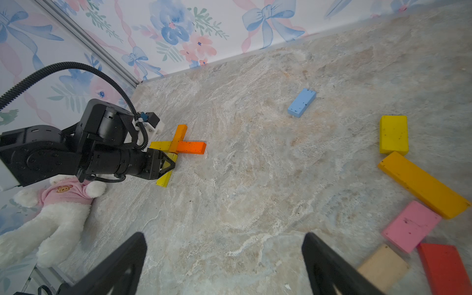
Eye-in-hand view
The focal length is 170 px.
Horizontally speaking, is the pink block at (410, 225) right of the tool tip? (Y/N) -> Y.
Still short of the pink block at (410, 225) after the jaws advance 4 cm straight ahead? (Y/N) -> Y.
